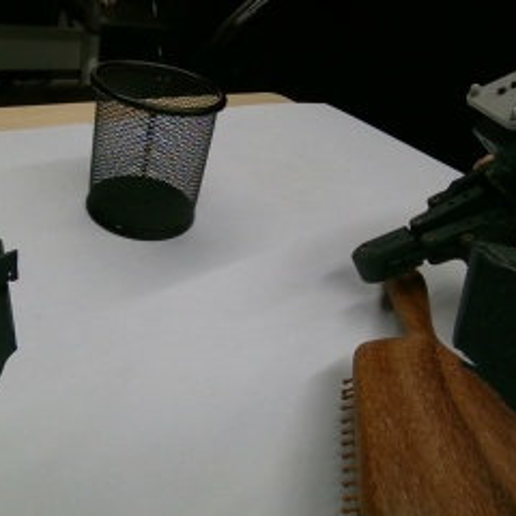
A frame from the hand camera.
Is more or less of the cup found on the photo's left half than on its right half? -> More.
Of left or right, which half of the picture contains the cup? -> Left.
